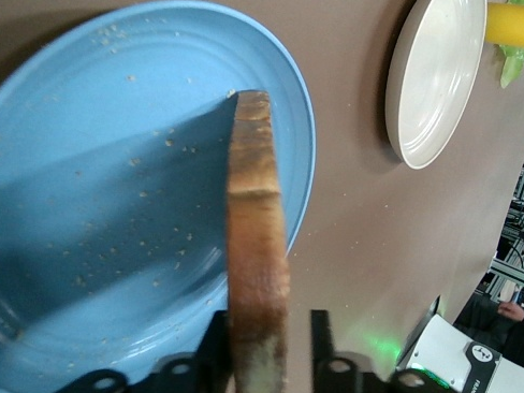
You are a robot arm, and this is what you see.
Is the separation between the blue plate located at (90, 166) and the tool tip below 6 centimeters? Write 1 for yes and 0 for no.
=> 0
